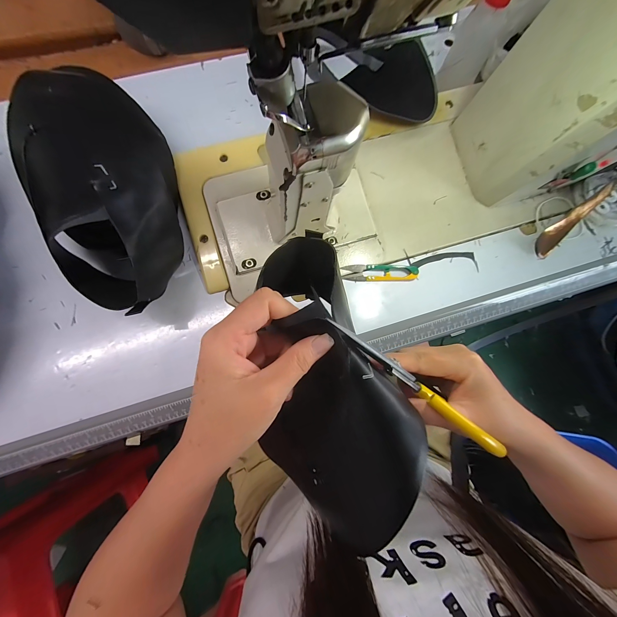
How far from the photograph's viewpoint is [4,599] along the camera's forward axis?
1.699 feet

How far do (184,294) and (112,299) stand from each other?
7.6 centimetres

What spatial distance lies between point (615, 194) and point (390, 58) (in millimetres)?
388

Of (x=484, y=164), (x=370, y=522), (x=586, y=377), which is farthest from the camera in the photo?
(x=586, y=377)

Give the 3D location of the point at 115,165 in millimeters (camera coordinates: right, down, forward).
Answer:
(-203, -150, 275)

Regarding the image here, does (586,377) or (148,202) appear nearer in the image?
(148,202)

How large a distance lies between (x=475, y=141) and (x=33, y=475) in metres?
1.430

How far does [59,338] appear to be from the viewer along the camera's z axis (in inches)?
13.00

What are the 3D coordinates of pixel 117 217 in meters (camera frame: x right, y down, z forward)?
(-0.189, -0.090, 0.260)

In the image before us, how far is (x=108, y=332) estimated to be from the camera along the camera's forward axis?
0.334m

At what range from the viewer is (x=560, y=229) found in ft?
1.222

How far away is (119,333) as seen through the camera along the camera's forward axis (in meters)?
0.334

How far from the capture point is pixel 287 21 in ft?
0.335

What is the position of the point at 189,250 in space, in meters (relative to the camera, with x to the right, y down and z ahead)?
(-0.164, -0.080, 0.360)

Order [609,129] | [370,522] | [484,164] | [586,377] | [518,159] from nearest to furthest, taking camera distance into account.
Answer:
[370,522], [609,129], [518,159], [484,164], [586,377]

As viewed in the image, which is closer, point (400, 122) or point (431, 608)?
point (431, 608)

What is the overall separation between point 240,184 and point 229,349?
10.86 inches

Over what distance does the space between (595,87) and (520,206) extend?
0.591 feet

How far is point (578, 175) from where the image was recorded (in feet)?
1.003

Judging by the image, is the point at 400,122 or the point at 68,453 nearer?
the point at 68,453

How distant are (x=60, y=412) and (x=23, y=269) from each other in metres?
0.197

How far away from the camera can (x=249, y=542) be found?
39.5 cm

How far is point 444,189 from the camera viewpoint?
378 mm
